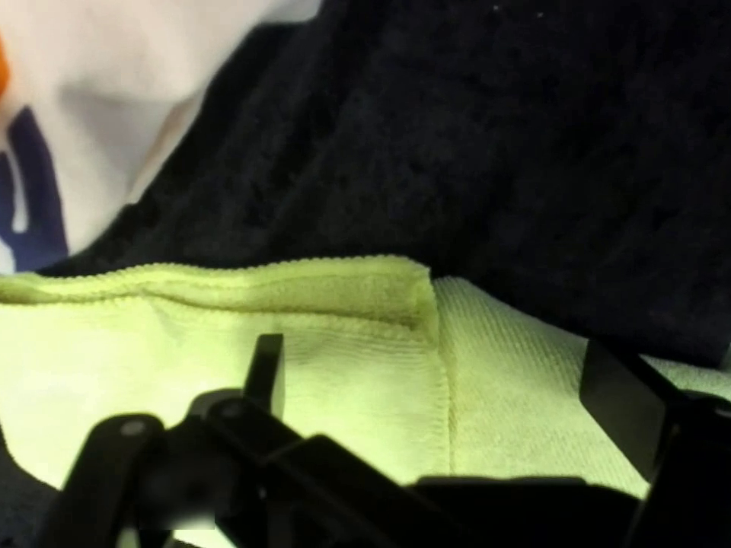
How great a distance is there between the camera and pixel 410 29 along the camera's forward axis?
146 millimetres

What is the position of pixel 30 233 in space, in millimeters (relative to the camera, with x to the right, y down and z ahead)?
(-69, -8, 110)

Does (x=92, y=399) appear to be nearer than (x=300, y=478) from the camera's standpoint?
No

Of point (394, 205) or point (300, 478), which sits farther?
point (394, 205)

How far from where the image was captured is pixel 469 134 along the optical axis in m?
0.16

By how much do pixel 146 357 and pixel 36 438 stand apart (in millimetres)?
59

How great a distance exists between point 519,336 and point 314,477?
10.0 centimetres

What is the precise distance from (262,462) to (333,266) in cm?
8.0

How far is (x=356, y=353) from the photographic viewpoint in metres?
0.17

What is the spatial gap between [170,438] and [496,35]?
0.413ft

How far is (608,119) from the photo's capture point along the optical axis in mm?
158

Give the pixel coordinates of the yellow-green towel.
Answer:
(366, 426)

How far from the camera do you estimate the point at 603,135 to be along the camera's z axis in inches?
6.31

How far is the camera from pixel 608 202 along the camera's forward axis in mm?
170

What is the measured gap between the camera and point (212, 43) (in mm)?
89

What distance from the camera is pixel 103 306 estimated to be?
0.17m

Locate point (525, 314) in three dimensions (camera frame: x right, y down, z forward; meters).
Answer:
(0.052, 0.013, 0.187)

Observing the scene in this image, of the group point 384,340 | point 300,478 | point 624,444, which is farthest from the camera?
point 384,340
